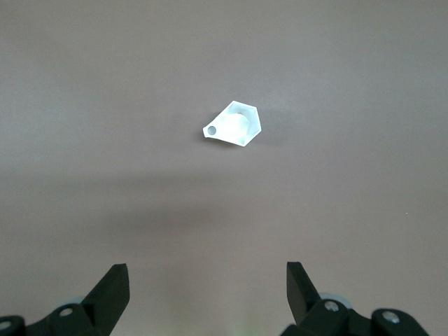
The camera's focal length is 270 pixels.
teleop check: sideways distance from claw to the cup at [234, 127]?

Roughly 3.3cm right for the cup at [234, 127].

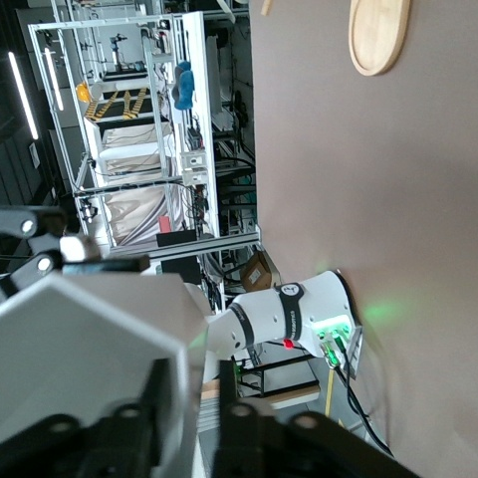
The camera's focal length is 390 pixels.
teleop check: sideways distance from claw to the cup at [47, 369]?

Roughly 5.6cm left for the cup at [47, 369].

